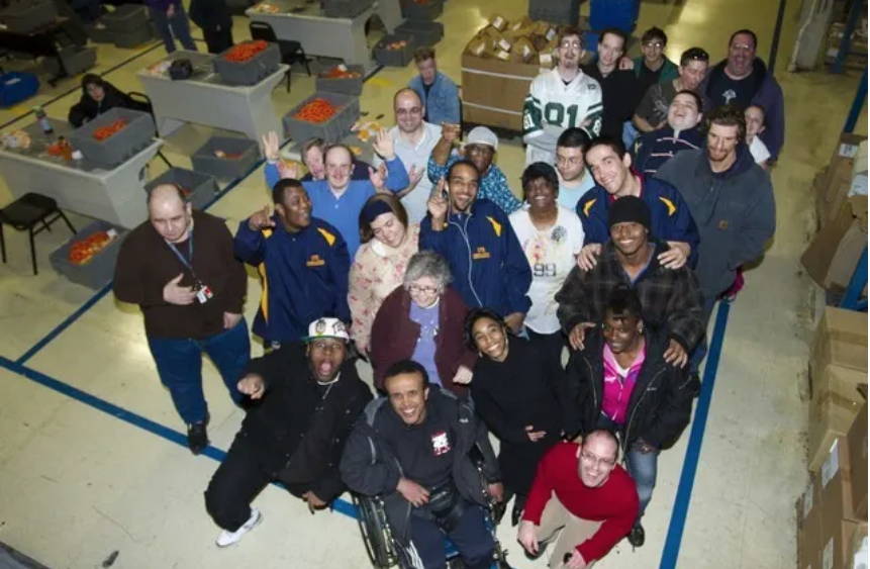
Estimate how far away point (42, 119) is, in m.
6.664
